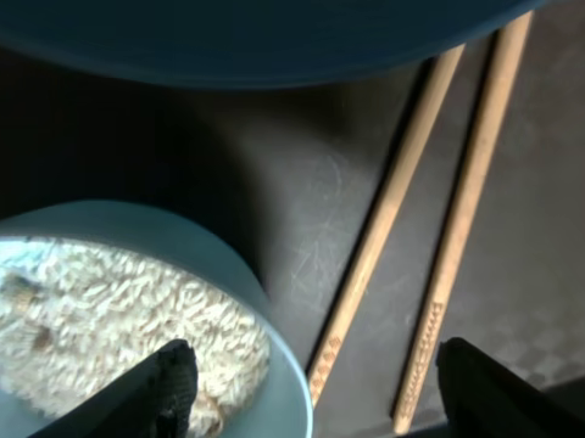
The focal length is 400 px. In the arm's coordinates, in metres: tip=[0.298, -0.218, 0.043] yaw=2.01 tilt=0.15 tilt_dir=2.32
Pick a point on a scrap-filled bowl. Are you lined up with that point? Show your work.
Scrap-filled bowl: at (27, 326)
Spot straight below the gripper: (291, 261)
Error right in the image ≈ -0.086 m
Error up in the image ≈ -0.013 m
Image right, in the arm's axes = (cos(yaw), sin(yaw)) = (cos(2.01), sin(2.01)) = (-0.425, 0.905)
Image up, in the arm's axes = (-sin(yaw), cos(yaw)) = (-0.905, -0.425)
Move = error right × image right + error up × image up = -0.086 × (-0.425, 0.905) + (-0.013) × (-0.905, -0.425) = (0.048, -0.072) m
Goal = tip + move = (0.298, -0.218) + (0.048, -0.072) = (0.346, -0.290) m
Distance to move = √(0.048² + (-0.072)²) = 0.087 m
Lined up (within 0.02 m)? 0.087 ≥ 0.02, so no
